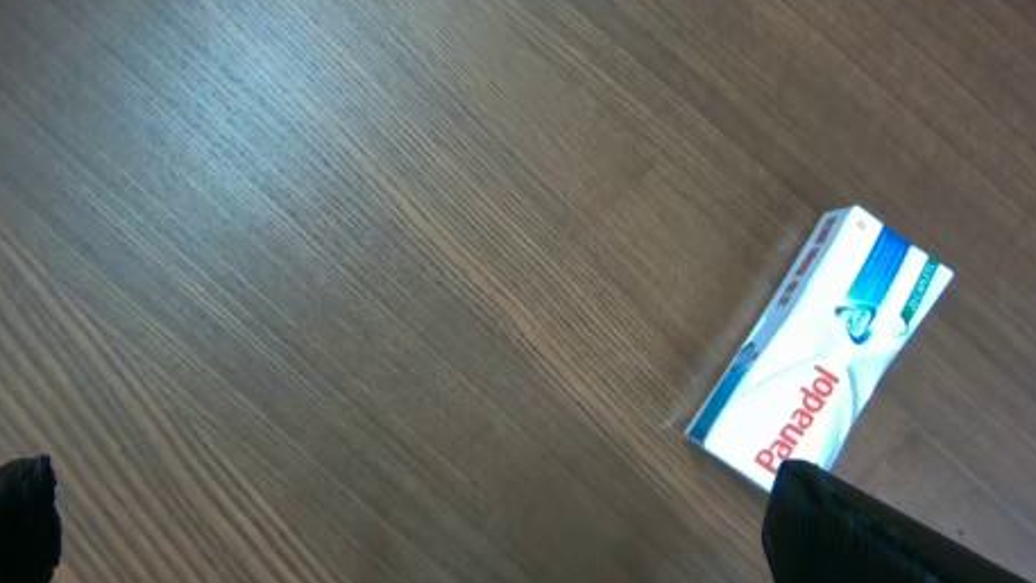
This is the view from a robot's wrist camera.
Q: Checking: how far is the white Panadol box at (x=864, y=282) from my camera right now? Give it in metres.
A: I'd estimate 0.300 m.
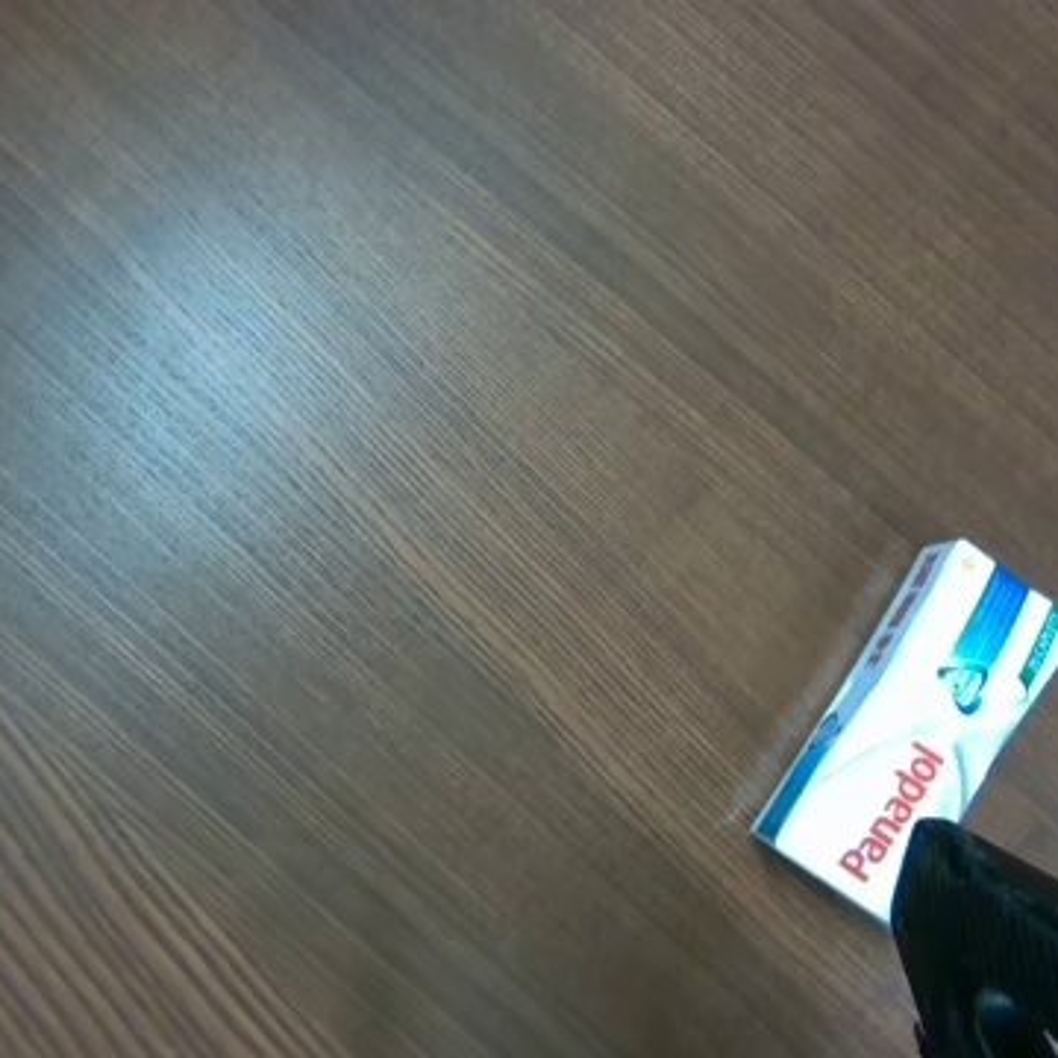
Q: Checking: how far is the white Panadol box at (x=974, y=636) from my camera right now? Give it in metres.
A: I'd estimate 0.309 m.
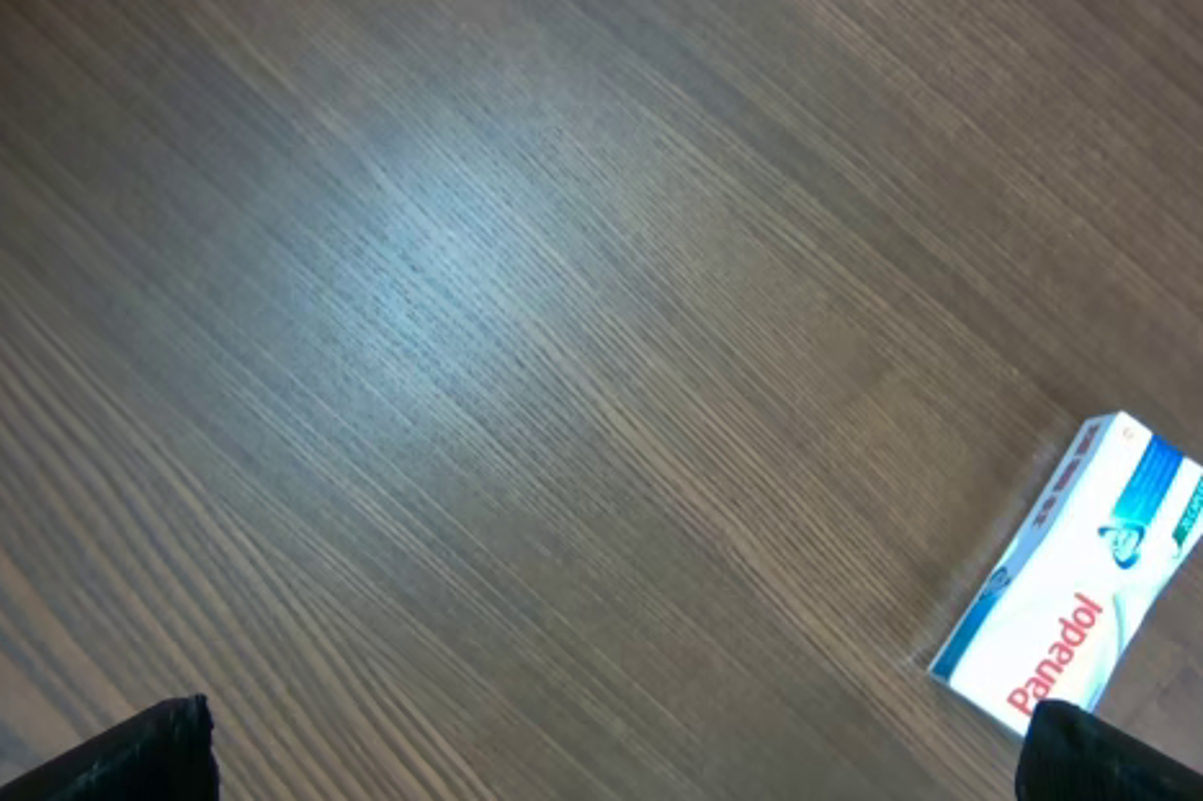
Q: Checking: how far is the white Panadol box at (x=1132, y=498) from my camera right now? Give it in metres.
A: I'd estimate 0.300 m.
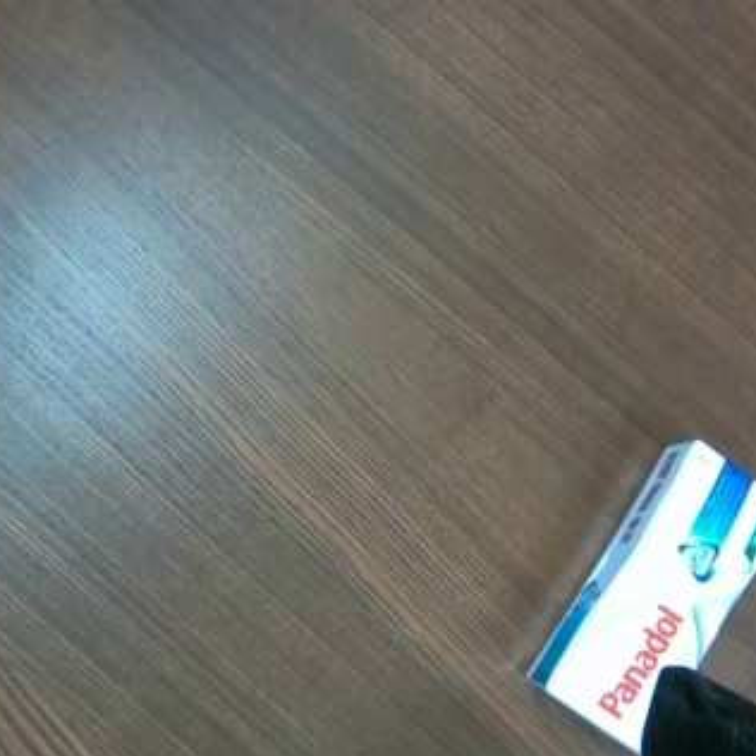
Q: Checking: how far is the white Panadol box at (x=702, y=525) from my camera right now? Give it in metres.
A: I'd estimate 0.309 m.
